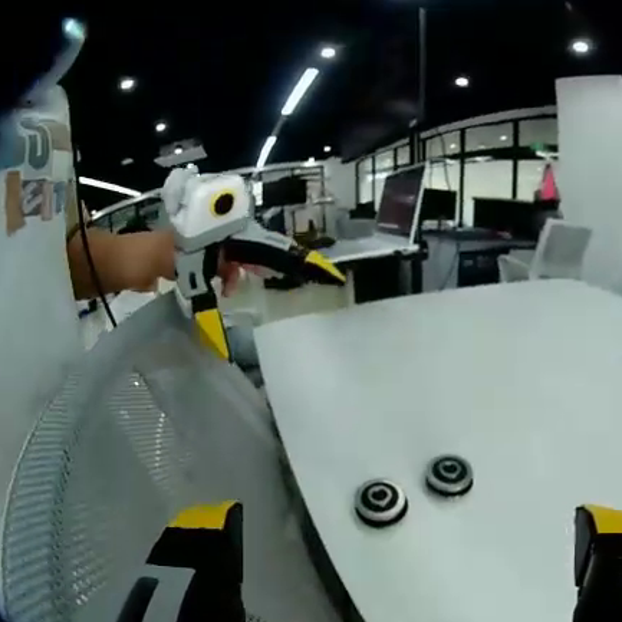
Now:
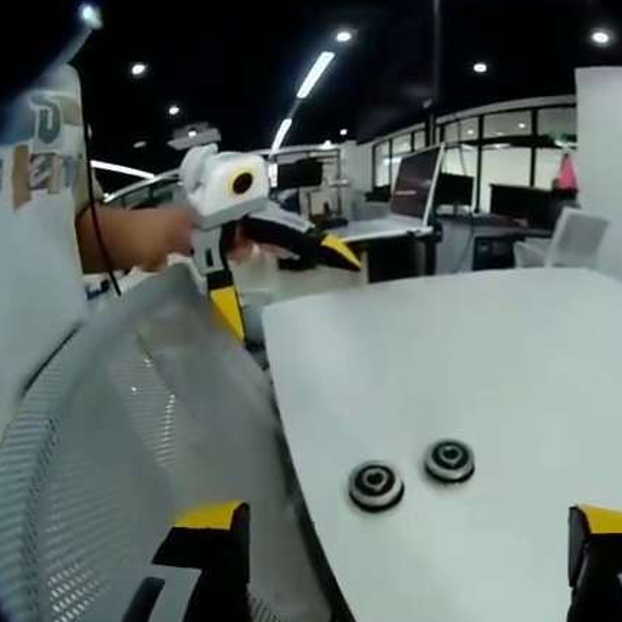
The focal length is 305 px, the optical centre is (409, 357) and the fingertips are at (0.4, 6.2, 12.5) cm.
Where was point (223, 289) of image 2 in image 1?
[207, 311]
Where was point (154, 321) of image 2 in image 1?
[148, 349]
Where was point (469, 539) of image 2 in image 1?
[472, 549]
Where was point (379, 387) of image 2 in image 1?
[376, 405]
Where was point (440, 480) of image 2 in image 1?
[441, 494]
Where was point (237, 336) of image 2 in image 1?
[223, 356]
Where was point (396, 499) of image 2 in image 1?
[400, 514]
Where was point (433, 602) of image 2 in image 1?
[441, 611]
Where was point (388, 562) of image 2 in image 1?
[396, 574]
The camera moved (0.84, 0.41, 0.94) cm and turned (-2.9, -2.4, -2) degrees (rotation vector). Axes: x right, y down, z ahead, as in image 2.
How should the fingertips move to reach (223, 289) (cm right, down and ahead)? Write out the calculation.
Same point in image 1: (207, 311)
Lens distortion: too large to triangulate
Depth by eye: about 23.3 cm
Right of the camera: about -16.8 cm
Down from the camera: about -6.2 cm
Offset = (right, down, depth) - fingertips = (-16.8, -6.2, 23.3) - (0.4, 6.2, 12.5) = (-17.2, -12.4, 10.8) cm
Between the fingers? no
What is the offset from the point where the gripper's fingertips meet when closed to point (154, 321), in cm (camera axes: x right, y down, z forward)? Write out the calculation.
Same point in image 1: (148, 349)
Lens distortion: too large to triangulate
Depth by eye: about 19.9 cm
Right of the camera: about -22.7 cm
Down from the camera: about -3.3 cm
Offset = (right, down, depth) - fingertips = (-22.7, -3.3, 19.9) - (0.4, 6.2, 12.5) = (-23.1, -9.5, 7.4) cm
Between the fingers? no
